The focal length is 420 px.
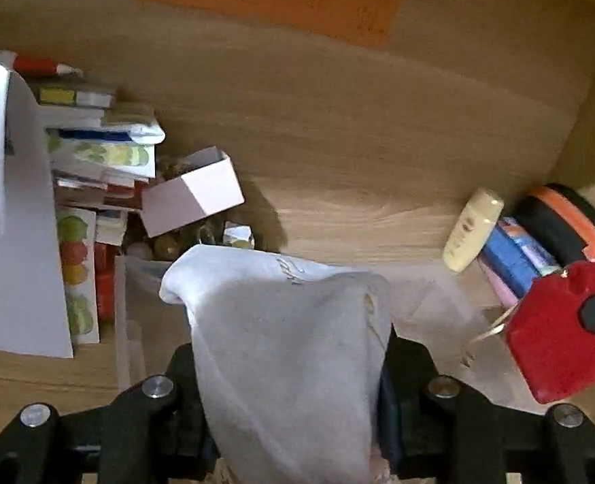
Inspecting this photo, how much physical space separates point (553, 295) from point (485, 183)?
1.022ft

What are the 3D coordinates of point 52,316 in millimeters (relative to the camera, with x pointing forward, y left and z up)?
(227, 152, -49)

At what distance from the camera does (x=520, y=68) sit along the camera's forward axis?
369 mm

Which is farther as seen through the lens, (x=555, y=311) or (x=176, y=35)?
(x=176, y=35)

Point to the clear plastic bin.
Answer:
(137, 307)

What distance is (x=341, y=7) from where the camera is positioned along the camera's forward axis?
28.6 centimetres

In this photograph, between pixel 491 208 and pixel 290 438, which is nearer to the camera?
pixel 290 438

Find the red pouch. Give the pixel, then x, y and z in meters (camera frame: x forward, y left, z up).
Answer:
(562,341), at (0.166, -0.125, -0.050)

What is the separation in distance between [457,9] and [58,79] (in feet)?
1.08

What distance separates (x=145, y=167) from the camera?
0.21 metres

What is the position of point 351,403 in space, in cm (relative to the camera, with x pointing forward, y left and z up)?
(7.7, -1.0, -3.2)

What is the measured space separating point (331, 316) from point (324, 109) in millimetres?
286

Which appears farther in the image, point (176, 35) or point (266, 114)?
point (266, 114)

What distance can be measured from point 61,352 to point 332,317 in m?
0.24

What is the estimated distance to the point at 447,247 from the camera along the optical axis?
472 millimetres

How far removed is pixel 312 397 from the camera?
7.7cm

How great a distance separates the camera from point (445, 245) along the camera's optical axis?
500 mm

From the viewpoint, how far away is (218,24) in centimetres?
26.9

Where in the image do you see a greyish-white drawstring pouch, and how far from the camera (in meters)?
(283, 327), 0.087 meters

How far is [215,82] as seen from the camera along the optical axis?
0.30 m
